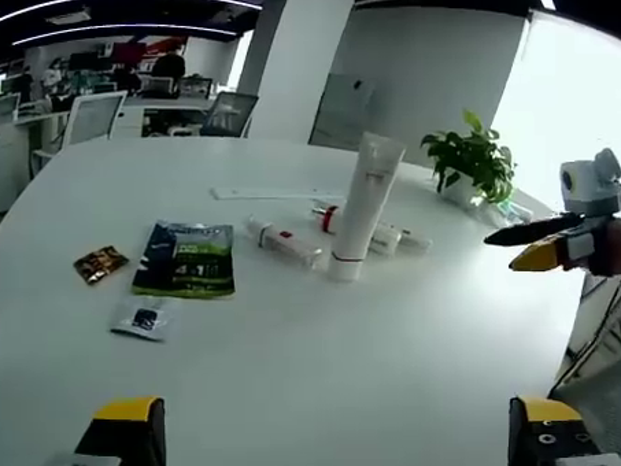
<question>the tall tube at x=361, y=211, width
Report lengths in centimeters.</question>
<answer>4.3</answer>
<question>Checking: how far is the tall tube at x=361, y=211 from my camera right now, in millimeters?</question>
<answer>327</answer>
